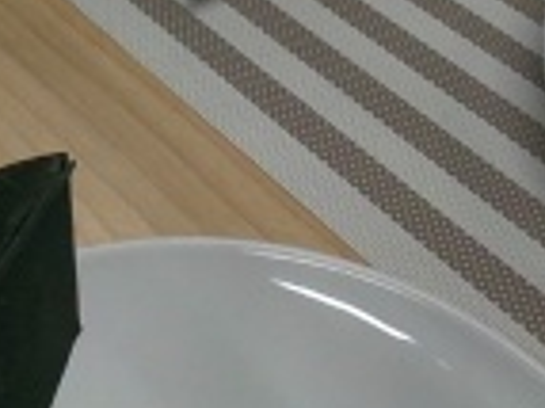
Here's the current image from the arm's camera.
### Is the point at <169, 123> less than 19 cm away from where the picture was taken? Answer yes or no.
No.

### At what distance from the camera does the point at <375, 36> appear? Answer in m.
0.258 m.

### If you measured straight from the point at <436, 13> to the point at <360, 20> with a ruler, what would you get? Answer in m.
0.025 m.

